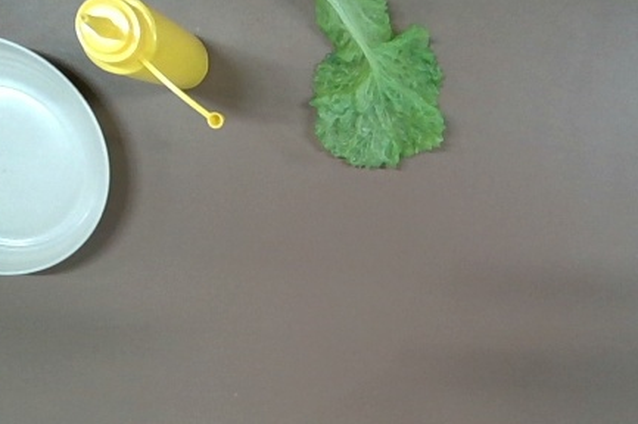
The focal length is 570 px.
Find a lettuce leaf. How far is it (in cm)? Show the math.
Position in the image: (376, 84)
Edge pixels: (317, 67), (435, 58)
Apparent size = sqrt((435 - 317)**2 + (67 - 58)**2) = 118 px
Real size ~ 10.0 cm
Depth = focal length * real size / apparent size = 570 * 10.0 / 118 = 48.3 cm
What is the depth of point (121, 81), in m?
0.48
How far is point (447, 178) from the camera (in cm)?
51.3
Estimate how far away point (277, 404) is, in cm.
56.8
